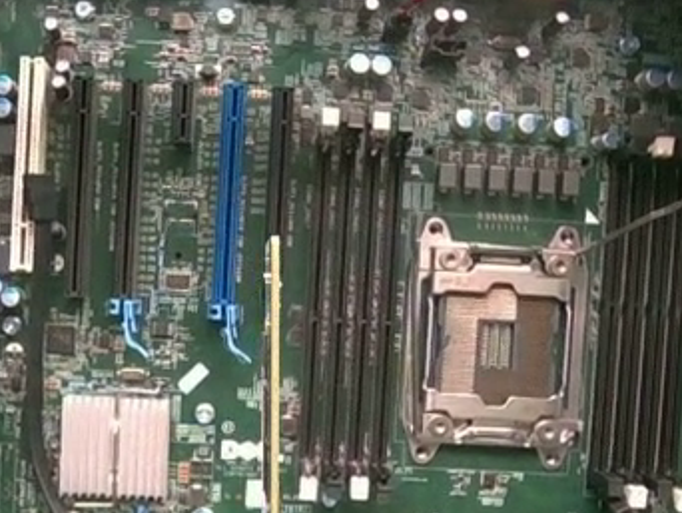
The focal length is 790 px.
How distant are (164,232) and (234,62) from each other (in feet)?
0.250

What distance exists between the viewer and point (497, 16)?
351mm

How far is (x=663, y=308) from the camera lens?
13.91 inches

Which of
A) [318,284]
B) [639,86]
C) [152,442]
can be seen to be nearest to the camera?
[152,442]

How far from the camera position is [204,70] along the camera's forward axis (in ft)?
1.079

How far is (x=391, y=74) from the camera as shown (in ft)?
1.126

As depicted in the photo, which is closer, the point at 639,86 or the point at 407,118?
the point at 407,118

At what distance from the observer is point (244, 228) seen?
33.0 cm

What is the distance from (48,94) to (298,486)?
193mm

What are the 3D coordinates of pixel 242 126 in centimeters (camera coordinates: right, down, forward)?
(-4.1, -5.3, 32.7)

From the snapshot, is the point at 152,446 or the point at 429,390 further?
the point at 429,390

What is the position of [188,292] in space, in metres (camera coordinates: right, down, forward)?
(-0.064, 0.015, 0.324)

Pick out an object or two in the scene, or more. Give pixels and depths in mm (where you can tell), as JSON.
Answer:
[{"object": "silver heatsink", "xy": [114, 446], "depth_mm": 308}, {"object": "ram", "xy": [276, 430]}, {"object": "empty processor socket", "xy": [489, 342], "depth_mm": 339}]

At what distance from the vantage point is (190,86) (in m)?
0.321

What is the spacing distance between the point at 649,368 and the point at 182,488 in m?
0.205

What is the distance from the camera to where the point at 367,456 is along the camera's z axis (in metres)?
0.327

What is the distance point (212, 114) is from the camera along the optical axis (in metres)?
0.331

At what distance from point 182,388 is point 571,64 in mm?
213
